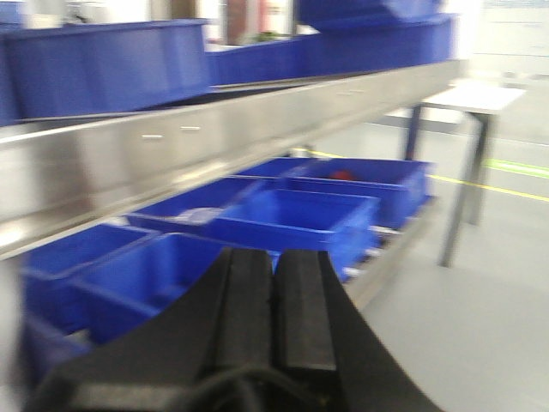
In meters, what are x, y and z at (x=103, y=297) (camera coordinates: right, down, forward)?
(-0.366, 0.251, 0.956)

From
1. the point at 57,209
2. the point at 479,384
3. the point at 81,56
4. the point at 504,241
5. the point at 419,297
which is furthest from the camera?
the point at 504,241

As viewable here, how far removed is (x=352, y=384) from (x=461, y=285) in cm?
206.8

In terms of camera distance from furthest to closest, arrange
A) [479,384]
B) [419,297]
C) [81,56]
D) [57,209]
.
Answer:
[419,297], [479,384], [81,56], [57,209]

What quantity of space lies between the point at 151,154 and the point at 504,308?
1.773m

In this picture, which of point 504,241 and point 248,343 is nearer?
point 248,343

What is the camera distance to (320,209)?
1.391 metres

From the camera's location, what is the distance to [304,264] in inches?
4.37

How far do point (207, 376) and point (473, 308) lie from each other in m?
1.955

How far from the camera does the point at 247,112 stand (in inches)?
25.19

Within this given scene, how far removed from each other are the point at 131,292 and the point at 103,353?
115.4cm

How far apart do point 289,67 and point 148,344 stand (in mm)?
1316

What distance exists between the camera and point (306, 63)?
4.370 feet

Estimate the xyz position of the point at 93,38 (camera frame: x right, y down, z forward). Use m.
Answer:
(-0.326, -0.283, 0.805)

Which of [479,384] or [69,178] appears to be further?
[479,384]

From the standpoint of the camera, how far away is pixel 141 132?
18.50 inches

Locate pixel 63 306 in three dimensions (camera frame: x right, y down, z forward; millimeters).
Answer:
(-494, 294, 1034)

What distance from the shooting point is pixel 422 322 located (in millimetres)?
1669

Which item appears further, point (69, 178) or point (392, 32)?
point (392, 32)

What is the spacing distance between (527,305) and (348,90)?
1.471 m

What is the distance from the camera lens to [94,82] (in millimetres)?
815

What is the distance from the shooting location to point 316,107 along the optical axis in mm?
786

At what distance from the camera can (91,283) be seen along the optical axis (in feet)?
3.387
